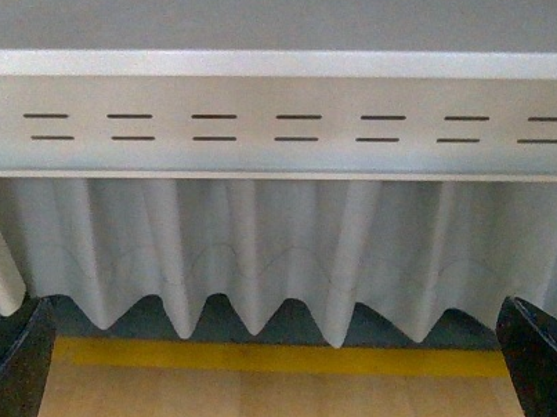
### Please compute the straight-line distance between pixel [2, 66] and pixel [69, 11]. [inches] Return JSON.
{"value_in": 3.4}

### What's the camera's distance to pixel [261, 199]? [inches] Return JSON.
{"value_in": 27.0}

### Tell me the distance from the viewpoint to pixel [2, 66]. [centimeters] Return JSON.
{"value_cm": 35.1}

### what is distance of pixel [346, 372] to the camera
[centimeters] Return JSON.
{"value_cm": 82.6}

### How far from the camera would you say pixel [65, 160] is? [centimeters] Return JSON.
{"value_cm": 57.8}

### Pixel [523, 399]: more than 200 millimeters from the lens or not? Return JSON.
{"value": false}

